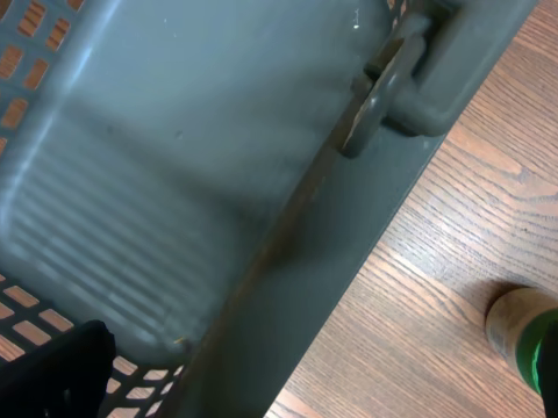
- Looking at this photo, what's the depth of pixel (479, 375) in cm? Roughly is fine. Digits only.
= 32
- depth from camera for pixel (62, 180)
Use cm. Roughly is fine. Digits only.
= 35
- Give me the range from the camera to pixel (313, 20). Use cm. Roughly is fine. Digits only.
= 31
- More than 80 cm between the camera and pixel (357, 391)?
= nope
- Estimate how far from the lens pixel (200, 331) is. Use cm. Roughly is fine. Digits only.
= 34
